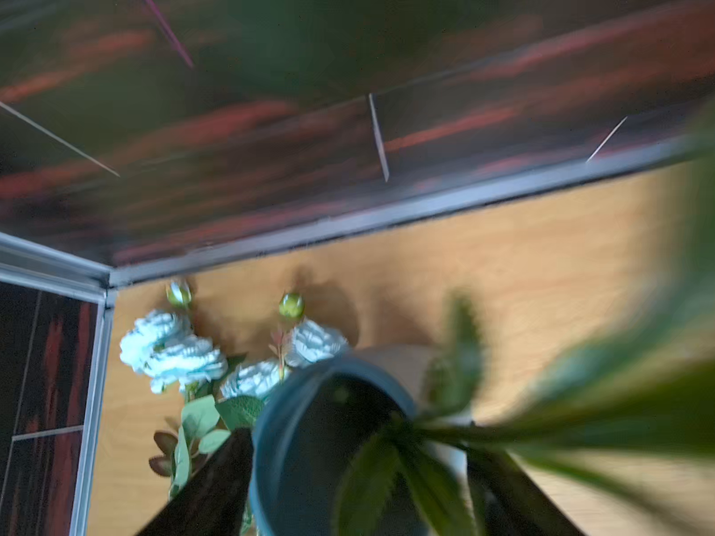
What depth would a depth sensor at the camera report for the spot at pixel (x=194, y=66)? about 165 millimeters
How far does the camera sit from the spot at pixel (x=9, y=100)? about 168 millimeters
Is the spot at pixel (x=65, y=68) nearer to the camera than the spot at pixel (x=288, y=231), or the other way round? the spot at pixel (x=65, y=68)
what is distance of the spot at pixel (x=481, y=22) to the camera about 167 millimeters
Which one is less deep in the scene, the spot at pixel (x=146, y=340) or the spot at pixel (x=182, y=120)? the spot at pixel (x=182, y=120)
